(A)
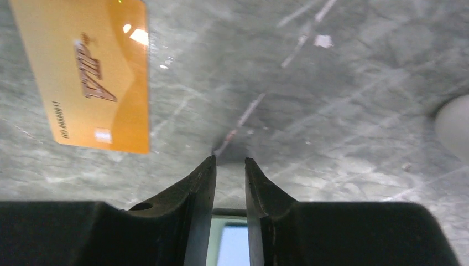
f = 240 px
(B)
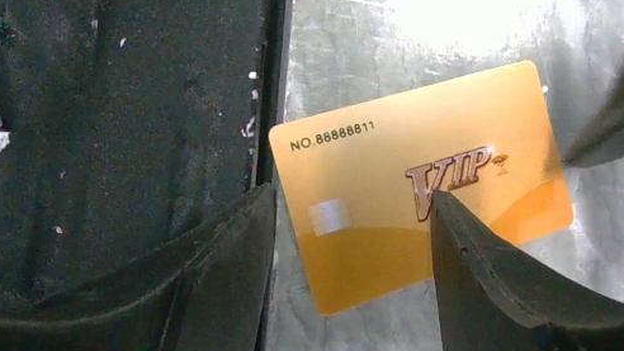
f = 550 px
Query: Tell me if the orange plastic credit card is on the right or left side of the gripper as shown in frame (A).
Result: left
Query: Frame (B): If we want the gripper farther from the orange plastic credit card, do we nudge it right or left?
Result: left
